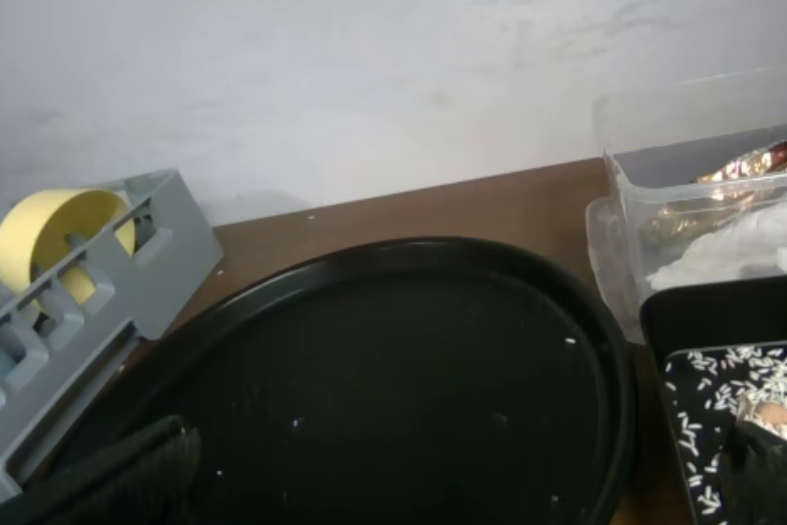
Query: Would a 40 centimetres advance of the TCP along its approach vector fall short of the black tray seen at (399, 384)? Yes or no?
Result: no
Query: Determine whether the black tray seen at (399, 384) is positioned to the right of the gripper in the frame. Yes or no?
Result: no
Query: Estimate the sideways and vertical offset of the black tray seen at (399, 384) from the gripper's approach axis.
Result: left 3.8 centimetres / down 15.9 centimetres
